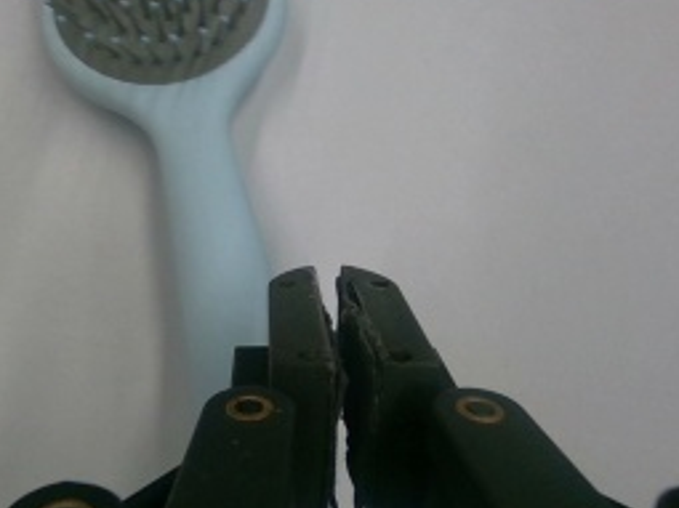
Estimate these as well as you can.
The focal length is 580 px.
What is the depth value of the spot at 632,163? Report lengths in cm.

roughly 18.2 cm

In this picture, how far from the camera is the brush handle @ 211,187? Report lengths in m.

roughly 0.151 m

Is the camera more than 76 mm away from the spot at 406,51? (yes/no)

yes

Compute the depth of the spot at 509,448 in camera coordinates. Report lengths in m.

roughly 0.064 m

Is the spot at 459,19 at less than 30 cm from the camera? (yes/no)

yes

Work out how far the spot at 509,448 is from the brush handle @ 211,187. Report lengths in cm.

roughly 10.9 cm

